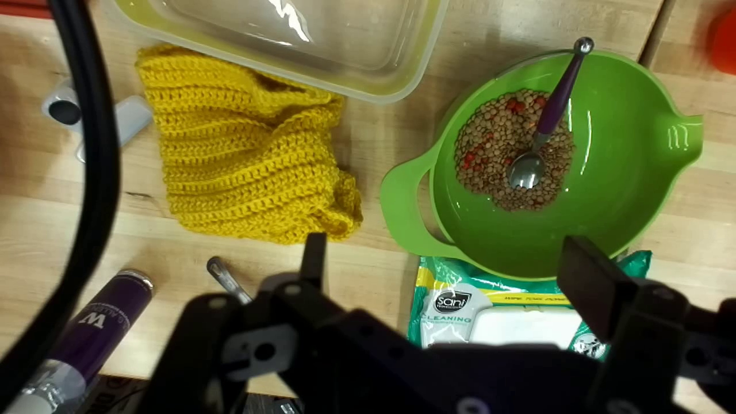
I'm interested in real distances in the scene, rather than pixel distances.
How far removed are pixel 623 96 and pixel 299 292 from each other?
327mm

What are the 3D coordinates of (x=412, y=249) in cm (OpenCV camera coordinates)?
(3.6, 3.5, 35.2)

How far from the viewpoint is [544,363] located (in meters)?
0.092

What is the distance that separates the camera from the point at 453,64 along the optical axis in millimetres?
372

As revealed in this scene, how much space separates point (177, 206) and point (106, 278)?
168 mm

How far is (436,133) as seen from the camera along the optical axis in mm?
333

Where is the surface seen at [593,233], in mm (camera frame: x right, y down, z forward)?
(199, 23, 375)

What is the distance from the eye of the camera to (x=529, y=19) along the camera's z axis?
14.06 inches

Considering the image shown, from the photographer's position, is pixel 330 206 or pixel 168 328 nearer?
pixel 330 206

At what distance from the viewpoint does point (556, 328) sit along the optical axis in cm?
43.8

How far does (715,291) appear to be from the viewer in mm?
475

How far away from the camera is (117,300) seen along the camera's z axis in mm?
421

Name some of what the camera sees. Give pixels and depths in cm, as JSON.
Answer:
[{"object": "green bowl", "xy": [616, 184], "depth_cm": 36.8}, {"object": "spoon", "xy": [554, 110], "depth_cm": 31.7}, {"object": "yellow knitted cloth", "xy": [248, 156], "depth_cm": 34.1}]

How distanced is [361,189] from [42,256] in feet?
1.148

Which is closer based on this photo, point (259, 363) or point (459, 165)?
point (259, 363)

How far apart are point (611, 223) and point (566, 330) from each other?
138mm

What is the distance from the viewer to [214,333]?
0.096m

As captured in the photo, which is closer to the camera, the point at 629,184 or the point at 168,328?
the point at 629,184
